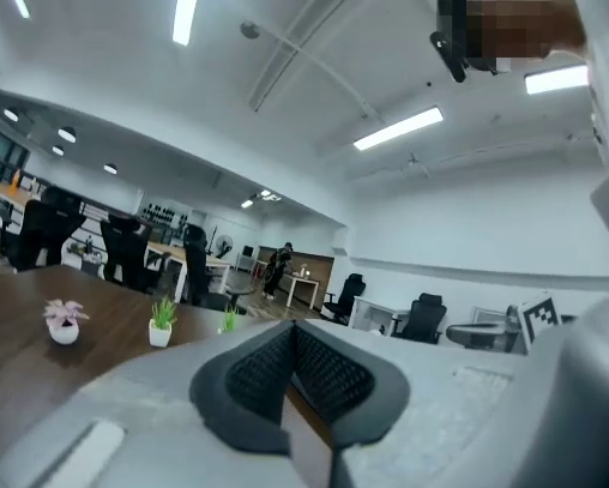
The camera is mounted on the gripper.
Q: Can you tell how far point (x=432, y=282) is from the camera?
A: 2.1 ft
B: 4.0 ft
C: 7.9 ft
A: C
Q: Between point (x=182, y=107) and point (x=321, y=212), which is further from where the shot was taken?
A: point (x=182, y=107)
B: point (x=321, y=212)
A: B
Q: Which one is closer up, point (x=200, y=234) or point (x=324, y=118)?
A: point (x=324, y=118)
B: point (x=200, y=234)
A: B
Q: Distance of point (x=234, y=131) from the lens?
A: 15.7 ft
B: 7.8 ft
A: B
Q: Point (x=200, y=234) and point (x=321, y=212): distance?
A: 14.2 ft
B: 8.1 ft
A: B
Q: What is the depth value of point (x=247, y=143)?
A: 3.8 ft
B: 8.3 ft
C: 17.7 ft
A: B
